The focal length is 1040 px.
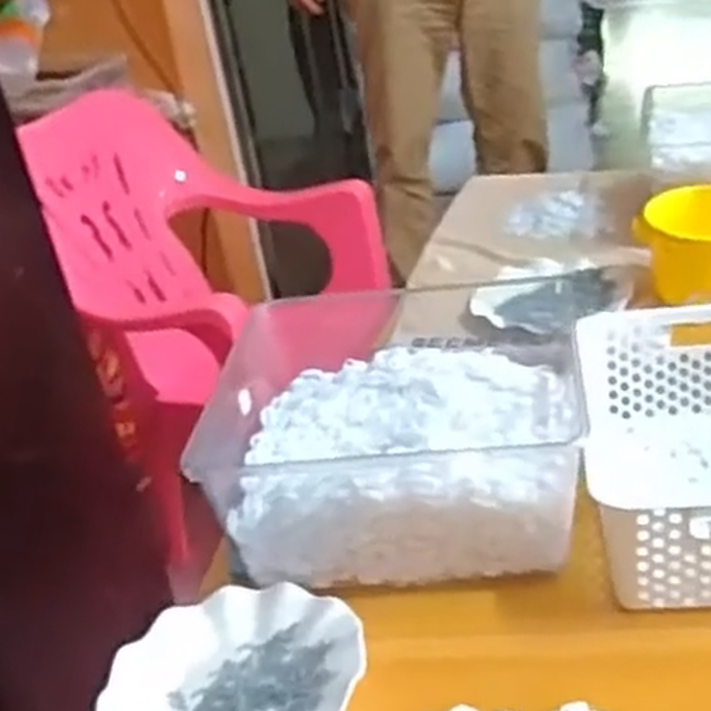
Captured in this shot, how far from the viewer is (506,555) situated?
2.593ft

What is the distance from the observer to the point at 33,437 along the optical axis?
3.547ft

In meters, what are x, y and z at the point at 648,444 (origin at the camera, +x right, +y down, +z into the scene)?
(0.270, 0.082, 0.931)

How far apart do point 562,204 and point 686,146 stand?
0.223 m

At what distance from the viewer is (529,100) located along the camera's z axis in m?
2.096

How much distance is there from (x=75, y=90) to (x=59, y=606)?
3.243ft

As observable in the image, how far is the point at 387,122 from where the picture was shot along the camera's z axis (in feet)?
6.870

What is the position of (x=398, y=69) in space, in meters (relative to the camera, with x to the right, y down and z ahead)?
(0.090, -0.529, 2.052)

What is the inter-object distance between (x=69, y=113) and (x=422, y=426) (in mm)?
1085

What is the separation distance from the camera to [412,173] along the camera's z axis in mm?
2179

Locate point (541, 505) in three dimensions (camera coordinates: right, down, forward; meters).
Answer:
(0.141, 0.113, 0.767)

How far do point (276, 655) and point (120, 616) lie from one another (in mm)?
451

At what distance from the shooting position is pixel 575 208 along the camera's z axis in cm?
148.1

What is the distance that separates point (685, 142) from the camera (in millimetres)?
1322

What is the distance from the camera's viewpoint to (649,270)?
1.213 meters

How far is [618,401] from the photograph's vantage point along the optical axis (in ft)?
3.191
